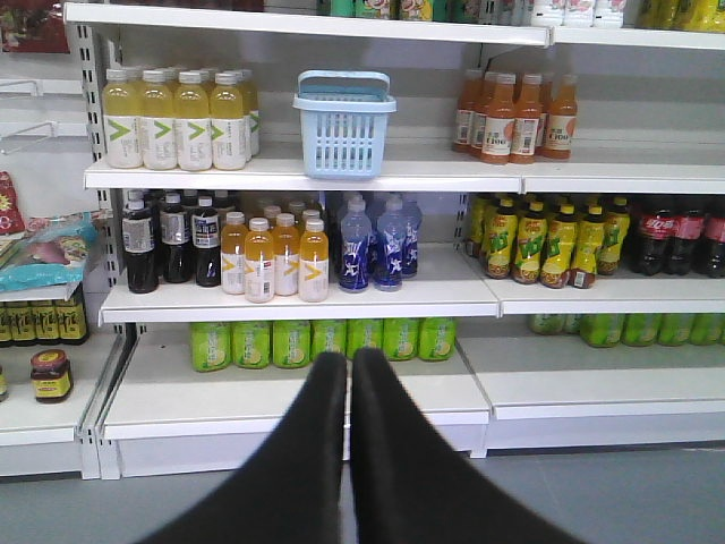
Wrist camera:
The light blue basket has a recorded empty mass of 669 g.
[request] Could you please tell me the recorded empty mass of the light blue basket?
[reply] The recorded empty mass of the light blue basket is 669 g.
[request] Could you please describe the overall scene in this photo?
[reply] The photo shows white store-style shelves stocked with rows of bottles, cans and jars in several colours. A light blue basket sits among the drinks on an upper shelf, and the floor in front is grey. A dark, blurred object rises from the bottom edge in the foreground.
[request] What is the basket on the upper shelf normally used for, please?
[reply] Holding and carrying small items.
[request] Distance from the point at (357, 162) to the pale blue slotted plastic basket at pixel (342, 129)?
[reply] 0.07 meters
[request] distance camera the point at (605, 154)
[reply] 1.44 meters
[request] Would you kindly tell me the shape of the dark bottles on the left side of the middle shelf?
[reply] They are roughly cylindrical, narrowing towards the cap.
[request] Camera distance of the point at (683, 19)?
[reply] 1.28 meters
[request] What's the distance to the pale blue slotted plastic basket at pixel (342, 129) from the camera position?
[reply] 1.06 meters
